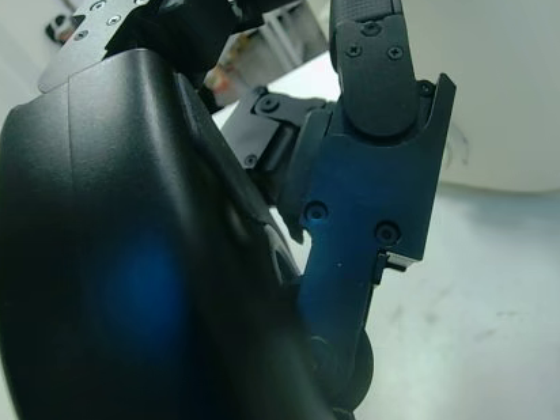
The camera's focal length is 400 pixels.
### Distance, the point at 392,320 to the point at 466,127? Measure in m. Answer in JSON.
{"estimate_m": 0.093}

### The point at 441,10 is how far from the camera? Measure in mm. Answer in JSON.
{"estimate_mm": 140}

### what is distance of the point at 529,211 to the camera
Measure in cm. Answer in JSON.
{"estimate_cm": 18.3}

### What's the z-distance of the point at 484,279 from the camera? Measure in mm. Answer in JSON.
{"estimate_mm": 175}

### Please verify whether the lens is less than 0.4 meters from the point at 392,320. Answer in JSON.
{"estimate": true}

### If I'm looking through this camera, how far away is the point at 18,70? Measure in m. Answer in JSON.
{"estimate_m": 2.182}

